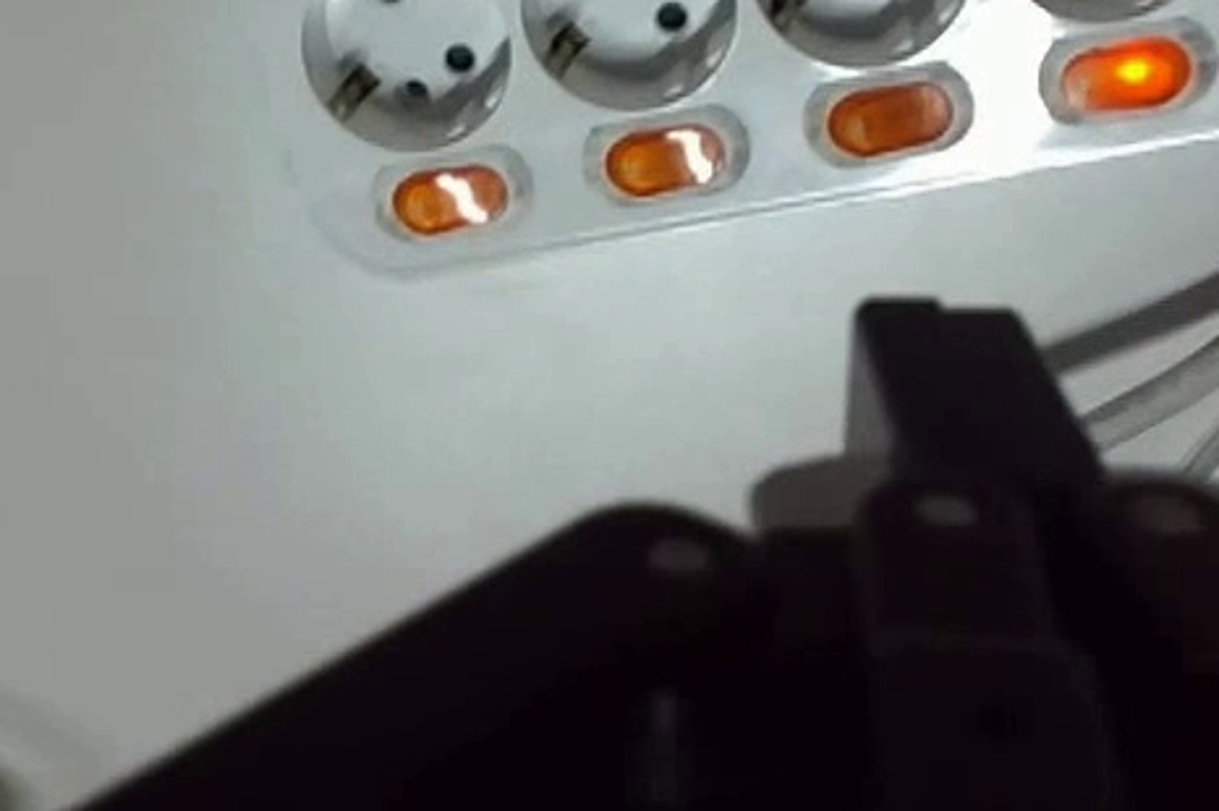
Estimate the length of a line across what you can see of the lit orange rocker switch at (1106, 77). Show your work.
True size ≈ 2.3 cm
Opposite edges: (1060, 82), (1193, 69)
Size in the image = √((1193 − 1060)² + (82 − 69)²) = 134 px
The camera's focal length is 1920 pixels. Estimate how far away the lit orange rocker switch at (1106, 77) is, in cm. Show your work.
Distance = focal length × true size ÷ size in the image = 1920 × 2.3 ÷ 134 = 33.0 cm
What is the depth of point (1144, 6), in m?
0.336
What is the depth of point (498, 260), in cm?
36.9
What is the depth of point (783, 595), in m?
0.126
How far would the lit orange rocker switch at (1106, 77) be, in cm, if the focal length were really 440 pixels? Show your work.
Distance = focal length × true size ÷ size in the image = 440 × 2.3 ÷ 134 = 7.6 cm
